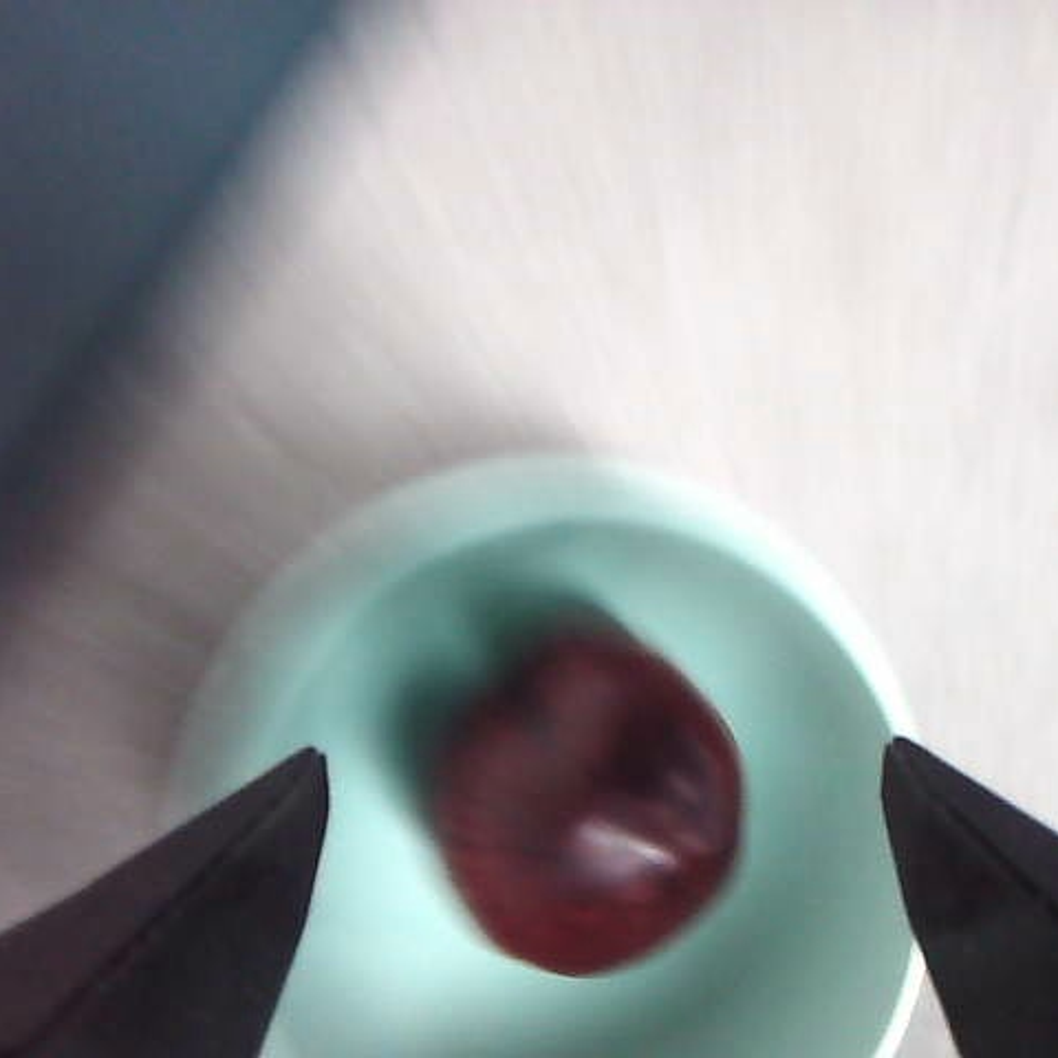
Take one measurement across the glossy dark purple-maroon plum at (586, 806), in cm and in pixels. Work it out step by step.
Real size ~ 5.5 cm
Edge pixels: (470, 907), (705, 704)
Size in pixels = sqrt((705 - 470)**2 + (907 - 704)**2) = 311 px
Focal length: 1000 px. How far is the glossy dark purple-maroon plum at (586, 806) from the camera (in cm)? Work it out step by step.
Distance = focal length * real size / size in pixels = 1000 * 5.5 / 311 = 17.7 cm
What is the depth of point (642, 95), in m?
0.24
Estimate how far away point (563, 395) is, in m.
0.23
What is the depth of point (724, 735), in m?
0.18
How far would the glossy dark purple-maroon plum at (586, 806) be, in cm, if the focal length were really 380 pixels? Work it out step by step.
Distance = focal length * real size / size in pixels = 380 * 5.5 / 311 = 6.7 cm
